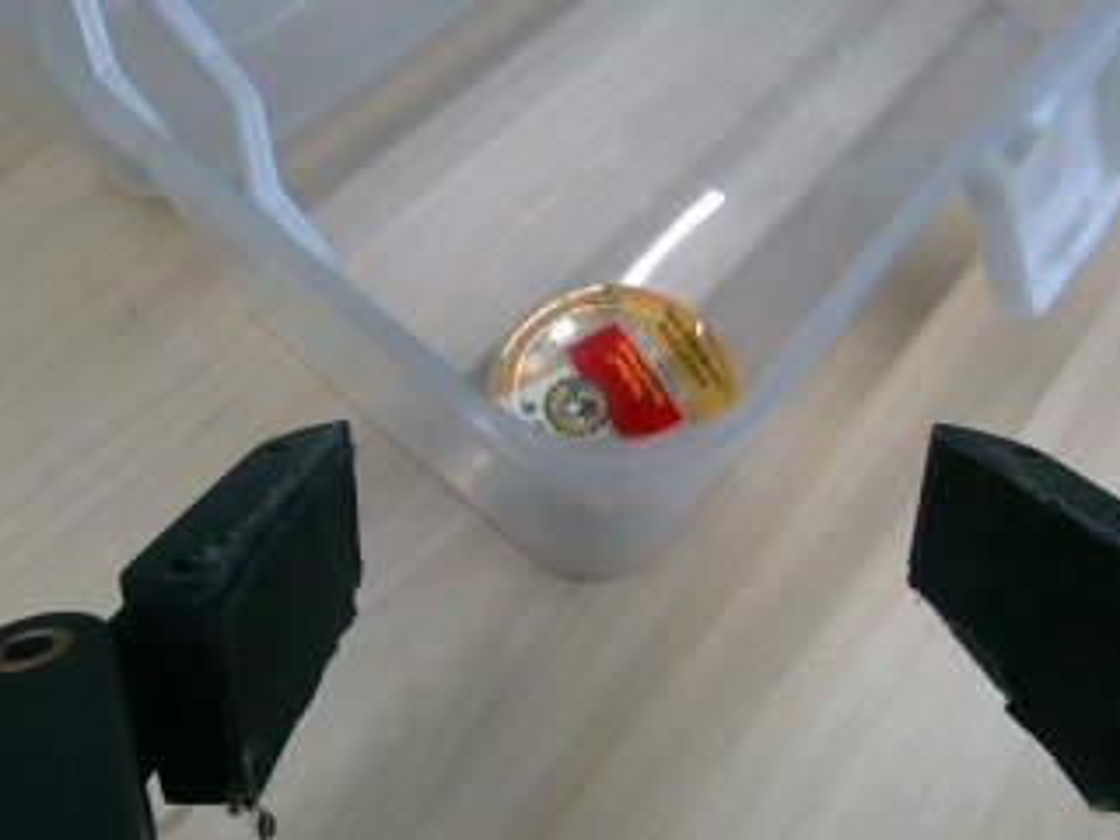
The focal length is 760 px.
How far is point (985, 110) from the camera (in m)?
0.298
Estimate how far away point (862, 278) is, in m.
0.259
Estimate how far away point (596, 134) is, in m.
0.289
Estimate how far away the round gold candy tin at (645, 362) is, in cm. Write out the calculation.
True size ~ 6.9 cm
Endpoints: (495, 362), (729, 362)
Size in the image = 729 - 495 = 234 px
Distance from the camera = focal length * true size / size in the image = 760 * 6.9 / 234 = 22.4 cm
